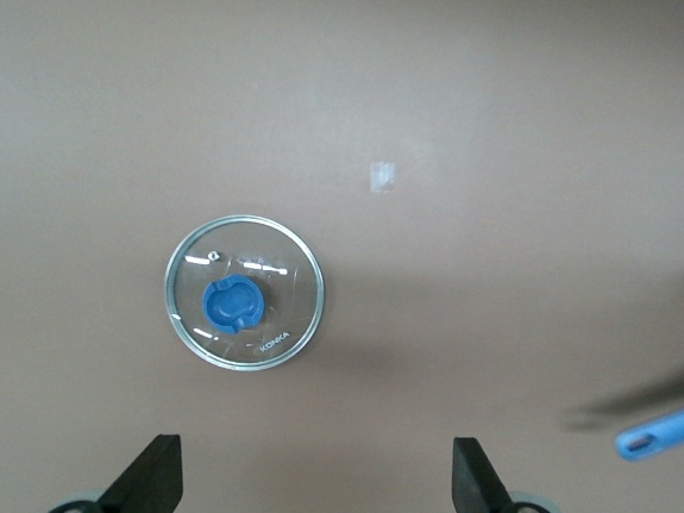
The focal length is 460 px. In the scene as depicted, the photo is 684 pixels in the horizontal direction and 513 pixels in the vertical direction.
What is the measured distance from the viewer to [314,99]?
1.587 ft

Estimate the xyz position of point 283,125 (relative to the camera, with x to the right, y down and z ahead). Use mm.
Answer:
(-61, -137, 487)

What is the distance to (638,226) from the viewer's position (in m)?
0.495

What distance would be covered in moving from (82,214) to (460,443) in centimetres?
48.9

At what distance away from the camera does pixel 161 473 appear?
0.435 ft

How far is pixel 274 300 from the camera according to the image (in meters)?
0.504

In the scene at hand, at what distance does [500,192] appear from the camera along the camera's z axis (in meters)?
0.492

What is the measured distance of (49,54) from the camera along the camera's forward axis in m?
0.482

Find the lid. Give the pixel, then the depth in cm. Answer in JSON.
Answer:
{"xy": [244, 306], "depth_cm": 46.1}

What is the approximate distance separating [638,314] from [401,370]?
0.272 m

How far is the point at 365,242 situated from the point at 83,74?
341 mm

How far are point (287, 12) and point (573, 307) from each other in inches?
17.26

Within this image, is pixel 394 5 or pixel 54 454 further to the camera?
pixel 54 454

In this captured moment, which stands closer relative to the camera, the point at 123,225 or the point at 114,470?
the point at 123,225

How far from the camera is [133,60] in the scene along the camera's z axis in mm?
481

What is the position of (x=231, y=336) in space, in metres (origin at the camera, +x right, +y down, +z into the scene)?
(-0.123, 0.088, 0.510)

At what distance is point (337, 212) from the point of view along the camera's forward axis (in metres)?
0.497
